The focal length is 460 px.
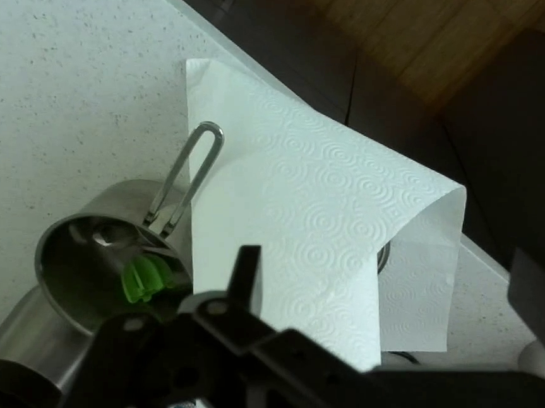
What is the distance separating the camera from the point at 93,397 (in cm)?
8.6

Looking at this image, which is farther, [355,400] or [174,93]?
[174,93]

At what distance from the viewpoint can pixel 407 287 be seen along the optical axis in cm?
53.0

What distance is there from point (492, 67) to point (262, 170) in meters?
1.046

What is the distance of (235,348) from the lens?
0.319 ft

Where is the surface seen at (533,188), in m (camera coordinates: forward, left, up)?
(0.648, -0.375, 0.023)

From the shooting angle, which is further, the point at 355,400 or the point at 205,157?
the point at 205,157

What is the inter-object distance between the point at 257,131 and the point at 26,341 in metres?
0.364

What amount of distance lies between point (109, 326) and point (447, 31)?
4.313 feet

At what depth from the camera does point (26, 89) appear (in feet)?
1.670

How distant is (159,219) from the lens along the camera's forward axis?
45.3cm

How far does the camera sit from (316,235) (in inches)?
12.88

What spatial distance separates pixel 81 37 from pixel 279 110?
0.726 ft

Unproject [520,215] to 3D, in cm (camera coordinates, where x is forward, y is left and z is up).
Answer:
(62.8, -34.5, -1.6)

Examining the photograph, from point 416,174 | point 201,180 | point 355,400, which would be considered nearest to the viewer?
point 355,400

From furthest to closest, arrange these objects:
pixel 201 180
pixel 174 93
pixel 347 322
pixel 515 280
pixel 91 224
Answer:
pixel 91 224
pixel 174 93
pixel 201 180
pixel 347 322
pixel 515 280

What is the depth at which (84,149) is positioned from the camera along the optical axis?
53.0 centimetres

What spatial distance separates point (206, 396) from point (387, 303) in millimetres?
461

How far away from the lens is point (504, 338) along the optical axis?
1.780ft

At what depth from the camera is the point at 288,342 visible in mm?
94

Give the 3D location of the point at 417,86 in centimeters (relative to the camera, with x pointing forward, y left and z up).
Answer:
(129.6, -41.1, 33.4)

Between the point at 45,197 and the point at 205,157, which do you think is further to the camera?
the point at 45,197

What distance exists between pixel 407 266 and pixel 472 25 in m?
0.951
